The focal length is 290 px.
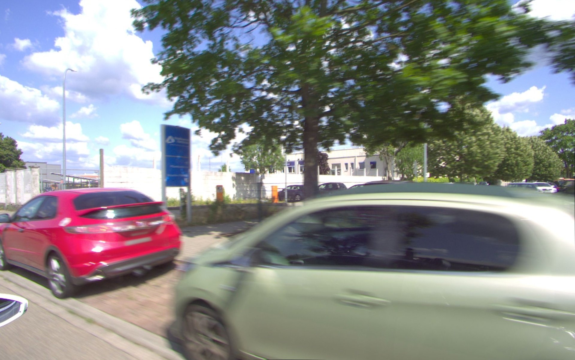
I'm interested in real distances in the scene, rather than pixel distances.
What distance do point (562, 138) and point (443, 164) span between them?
57.9 metres

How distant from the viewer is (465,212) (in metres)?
1.65

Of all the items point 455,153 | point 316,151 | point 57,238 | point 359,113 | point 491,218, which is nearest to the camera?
point 491,218

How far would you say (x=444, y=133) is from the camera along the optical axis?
8.33 meters

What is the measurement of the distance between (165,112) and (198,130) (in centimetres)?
108

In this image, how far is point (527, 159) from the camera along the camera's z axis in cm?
3177

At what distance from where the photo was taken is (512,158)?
103 feet

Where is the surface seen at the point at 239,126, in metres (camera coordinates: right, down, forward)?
(-1.54, -1.79, 9.36)

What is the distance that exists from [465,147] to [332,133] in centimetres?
1951

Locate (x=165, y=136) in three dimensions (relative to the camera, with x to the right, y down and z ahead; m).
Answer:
(-4.01, -1.56, 9.66)

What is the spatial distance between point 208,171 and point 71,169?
892 centimetres

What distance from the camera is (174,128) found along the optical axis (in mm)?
9860

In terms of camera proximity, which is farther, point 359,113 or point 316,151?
point 316,151

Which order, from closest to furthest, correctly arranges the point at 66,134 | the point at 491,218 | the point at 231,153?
the point at 491,218 → the point at 231,153 → the point at 66,134

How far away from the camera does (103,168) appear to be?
17.7 meters

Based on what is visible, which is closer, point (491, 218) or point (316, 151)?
point (491, 218)

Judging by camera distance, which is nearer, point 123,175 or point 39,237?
point 39,237

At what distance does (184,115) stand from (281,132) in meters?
5.23

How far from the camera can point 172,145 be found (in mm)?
9803

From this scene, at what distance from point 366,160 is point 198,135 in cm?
4407

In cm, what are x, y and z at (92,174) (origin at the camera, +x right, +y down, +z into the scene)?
(-1150, -64, 1735)

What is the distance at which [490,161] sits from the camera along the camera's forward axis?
20.5 m

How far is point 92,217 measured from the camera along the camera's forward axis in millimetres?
3998
